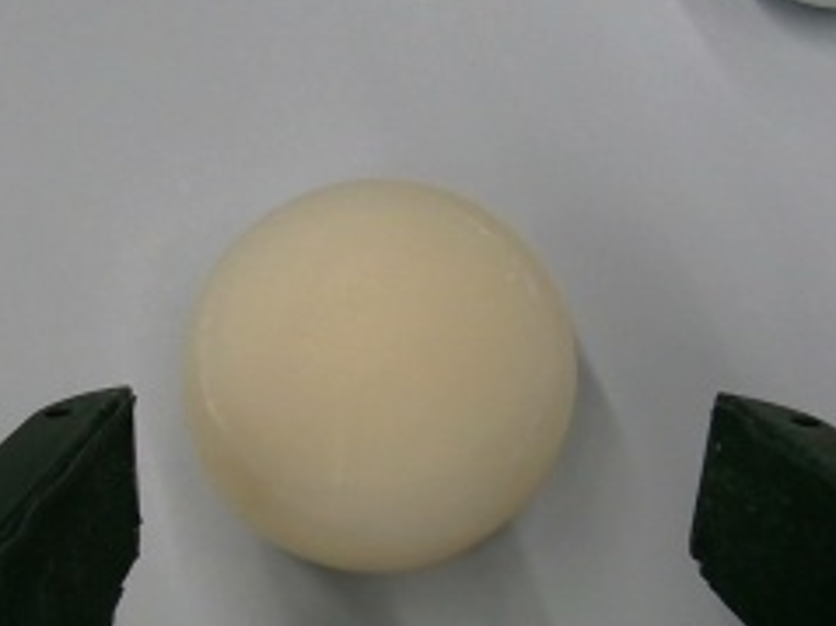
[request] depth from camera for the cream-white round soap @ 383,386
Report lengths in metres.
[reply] 0.120 metres from the camera.
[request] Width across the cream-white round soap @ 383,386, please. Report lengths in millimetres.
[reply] Just about 64 millimetres.
